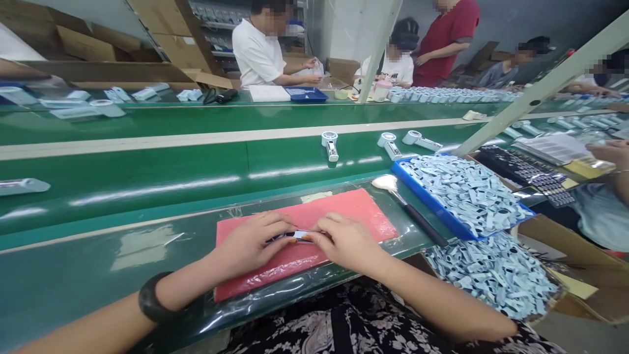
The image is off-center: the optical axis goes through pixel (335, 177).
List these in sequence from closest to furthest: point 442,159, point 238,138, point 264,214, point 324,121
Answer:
point 264,214
point 442,159
point 238,138
point 324,121

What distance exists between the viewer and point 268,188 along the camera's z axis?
1.356ft

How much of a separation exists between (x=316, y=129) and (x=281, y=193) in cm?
40.9

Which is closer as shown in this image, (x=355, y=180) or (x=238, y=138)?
(x=355, y=180)

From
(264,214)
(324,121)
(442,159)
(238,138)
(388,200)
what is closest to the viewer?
(264,214)

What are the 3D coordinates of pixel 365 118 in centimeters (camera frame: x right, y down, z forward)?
(22.7, -59.6, 119.1)

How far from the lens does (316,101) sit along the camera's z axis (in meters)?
0.918

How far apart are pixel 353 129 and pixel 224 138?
1.590 feet

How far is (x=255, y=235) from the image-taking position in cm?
21.5

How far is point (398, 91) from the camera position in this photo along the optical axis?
3.606 feet

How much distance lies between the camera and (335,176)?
477mm

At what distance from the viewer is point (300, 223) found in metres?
0.328

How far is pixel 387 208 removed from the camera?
0.411 metres

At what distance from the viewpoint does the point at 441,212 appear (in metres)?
0.392

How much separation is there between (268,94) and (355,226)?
0.987 meters

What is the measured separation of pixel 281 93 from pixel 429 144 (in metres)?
0.841

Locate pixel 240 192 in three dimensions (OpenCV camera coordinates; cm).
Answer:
(-23.9, 5.4, 39.3)

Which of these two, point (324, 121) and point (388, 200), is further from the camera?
point (324, 121)

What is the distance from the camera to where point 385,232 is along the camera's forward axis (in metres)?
0.352

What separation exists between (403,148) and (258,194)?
2.124ft

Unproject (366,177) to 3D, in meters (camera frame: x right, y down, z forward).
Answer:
(0.095, 0.004, 0.480)

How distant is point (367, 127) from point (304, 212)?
0.582 meters

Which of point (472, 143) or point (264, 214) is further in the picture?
point (472, 143)
